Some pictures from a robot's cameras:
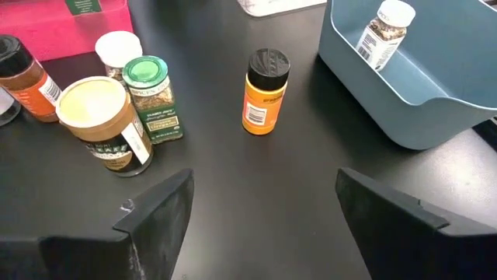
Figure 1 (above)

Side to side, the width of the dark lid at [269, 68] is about 4.2 cm.
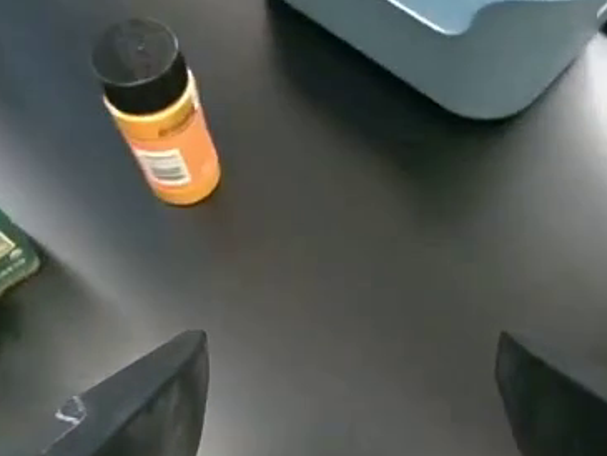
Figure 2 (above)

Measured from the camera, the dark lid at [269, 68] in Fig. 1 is 26.1 cm away.
